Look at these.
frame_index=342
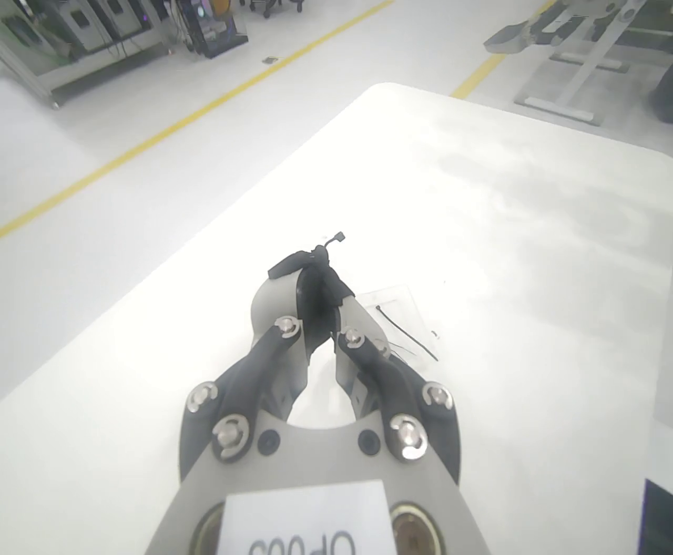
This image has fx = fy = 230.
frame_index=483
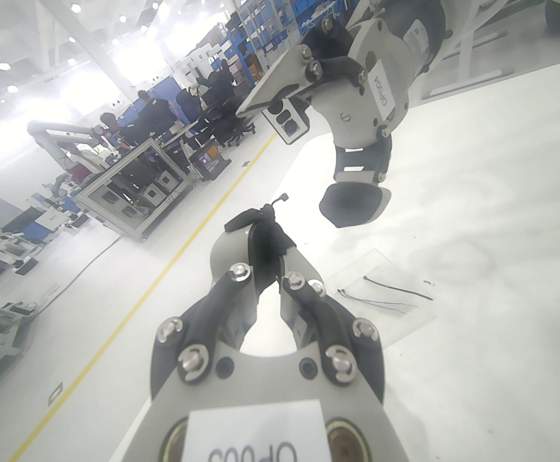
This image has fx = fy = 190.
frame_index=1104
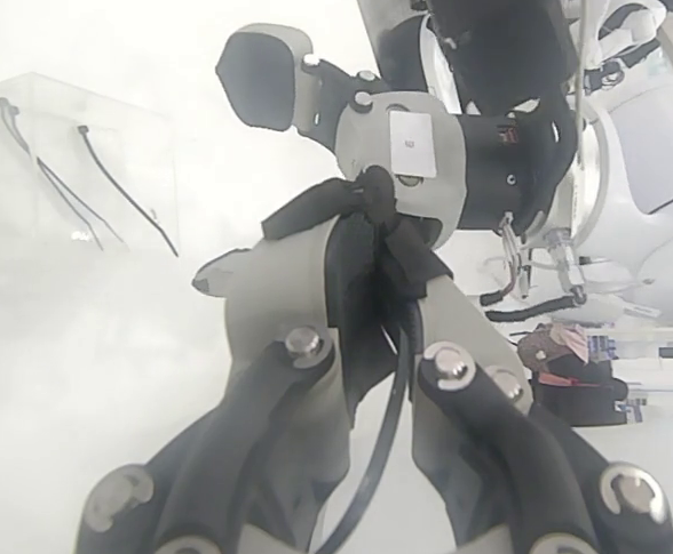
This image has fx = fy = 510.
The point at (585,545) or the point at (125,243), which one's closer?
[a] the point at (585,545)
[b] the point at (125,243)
a
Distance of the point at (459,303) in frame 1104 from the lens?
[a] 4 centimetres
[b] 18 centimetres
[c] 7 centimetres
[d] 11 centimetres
d
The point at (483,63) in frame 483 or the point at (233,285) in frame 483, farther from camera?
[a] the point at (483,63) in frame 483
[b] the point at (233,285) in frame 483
a
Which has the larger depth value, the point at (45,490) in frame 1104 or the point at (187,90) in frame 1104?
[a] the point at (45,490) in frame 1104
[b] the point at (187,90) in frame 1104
b
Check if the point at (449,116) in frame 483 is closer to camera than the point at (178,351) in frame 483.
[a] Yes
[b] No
b
